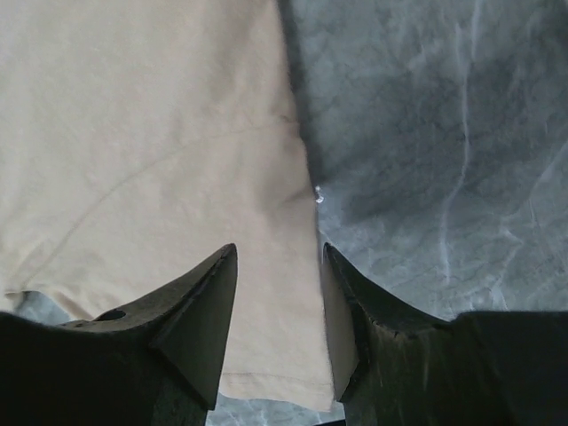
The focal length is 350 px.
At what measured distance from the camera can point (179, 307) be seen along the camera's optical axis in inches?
3.26

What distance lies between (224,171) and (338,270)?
8.2 cm

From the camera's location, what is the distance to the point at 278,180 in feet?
0.535

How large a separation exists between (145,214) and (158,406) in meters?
0.138

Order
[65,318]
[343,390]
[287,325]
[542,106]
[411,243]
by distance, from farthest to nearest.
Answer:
1. [65,318]
2. [287,325]
3. [411,243]
4. [542,106]
5. [343,390]

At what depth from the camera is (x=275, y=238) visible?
179mm

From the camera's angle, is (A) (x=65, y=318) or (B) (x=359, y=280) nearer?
(B) (x=359, y=280)

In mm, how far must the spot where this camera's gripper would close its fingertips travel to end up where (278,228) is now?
28

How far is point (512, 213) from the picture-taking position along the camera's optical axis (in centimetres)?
14.5

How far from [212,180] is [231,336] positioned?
0.109 meters

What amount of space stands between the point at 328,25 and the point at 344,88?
0.023 metres

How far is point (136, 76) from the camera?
0.155 meters

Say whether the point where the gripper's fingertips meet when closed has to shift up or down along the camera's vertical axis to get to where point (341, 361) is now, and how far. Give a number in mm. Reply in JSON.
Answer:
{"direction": "down", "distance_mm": 23}

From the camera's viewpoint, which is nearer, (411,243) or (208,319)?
(208,319)

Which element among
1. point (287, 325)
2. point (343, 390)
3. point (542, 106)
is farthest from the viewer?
point (287, 325)

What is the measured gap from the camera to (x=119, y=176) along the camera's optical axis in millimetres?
183

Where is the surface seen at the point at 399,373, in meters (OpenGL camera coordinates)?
(0.016, -0.024, -0.052)

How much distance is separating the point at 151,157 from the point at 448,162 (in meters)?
0.138

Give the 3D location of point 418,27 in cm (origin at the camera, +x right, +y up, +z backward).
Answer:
(4.5, 6.5, -12.2)

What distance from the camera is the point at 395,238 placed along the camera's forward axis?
0.163m

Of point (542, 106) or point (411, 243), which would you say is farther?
point (411, 243)

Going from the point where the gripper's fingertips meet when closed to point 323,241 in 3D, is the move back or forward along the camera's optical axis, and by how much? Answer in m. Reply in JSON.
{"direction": "forward", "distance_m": 0.024}

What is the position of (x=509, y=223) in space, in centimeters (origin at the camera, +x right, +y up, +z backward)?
(9.3, -0.5, -14.7)

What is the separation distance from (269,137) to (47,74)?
11.2 centimetres

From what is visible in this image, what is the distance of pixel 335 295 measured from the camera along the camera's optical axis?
104 millimetres

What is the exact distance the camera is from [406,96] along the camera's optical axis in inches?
5.25

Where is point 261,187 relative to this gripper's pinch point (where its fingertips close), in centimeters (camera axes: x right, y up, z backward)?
(-0.9, 3.0, -1.8)
